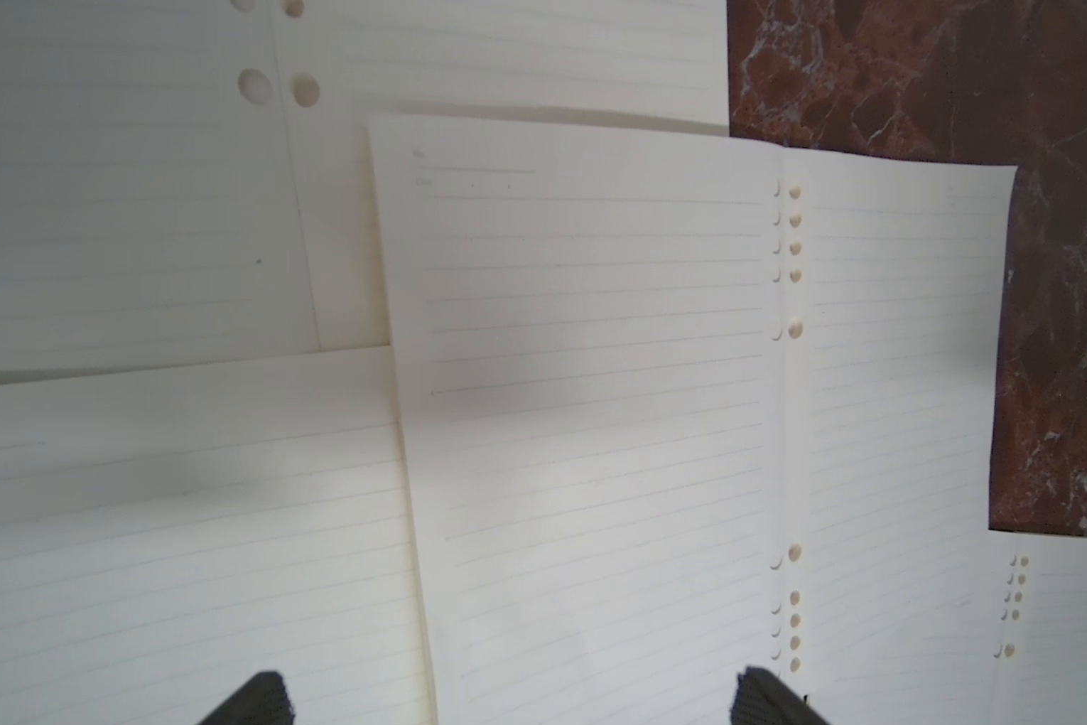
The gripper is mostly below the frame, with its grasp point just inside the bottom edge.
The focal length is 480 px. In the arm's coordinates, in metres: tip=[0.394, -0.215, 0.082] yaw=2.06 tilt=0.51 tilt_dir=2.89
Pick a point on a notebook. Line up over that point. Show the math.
Notebook: at (99, 202)
Spot straight below the gripper: (439, 570)
Offset right in the picture ≈ -0.083 m
Offset up in the picture ≈ 0.099 m
Picture right, in the arm's axes = (cos(yaw), sin(yaw)) = (cos(2.06), sin(2.06)) = (-0.470, 0.883)
Picture up, in the arm's axes = (-sin(yaw), cos(yaw)) = (-0.883, -0.470)
Move = offset right × picture right + offset up × picture up = -0.083 × (-0.470, 0.883) + 0.099 × (-0.883, -0.470) = (-0.048, -0.120) m
Goal = tip + move = (0.394, -0.215) + (-0.048, -0.120) = (0.346, -0.335) m
Length of the move = √((-0.048)² + (-0.120)²) = 0.129 m
Lined up before moving (within 0.02 m)? 0.129 ≥ 0.02, so no
